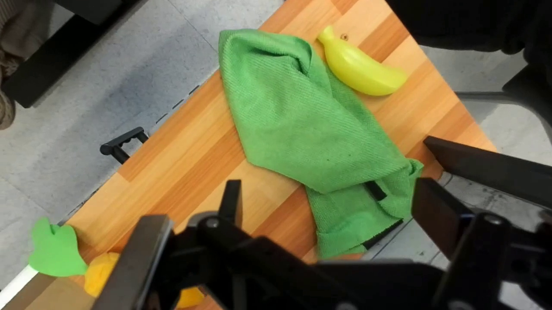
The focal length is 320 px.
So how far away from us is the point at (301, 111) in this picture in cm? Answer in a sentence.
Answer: The depth of the point at (301, 111) is 28.8 centimetres.
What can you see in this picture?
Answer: A view from above shows a crumpled green cloth and a yellow toy banana on a striped wooden surface, with black gripper parts along the bottom and a green heart-shaped object at the left.
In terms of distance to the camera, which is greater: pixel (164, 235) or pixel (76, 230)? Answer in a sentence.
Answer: When pixel (164, 235) and pixel (76, 230) are compared by camera distance, the farther is pixel (76, 230).
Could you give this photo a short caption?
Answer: Cloth and toy banana on a wooden table
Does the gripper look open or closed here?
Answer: Open
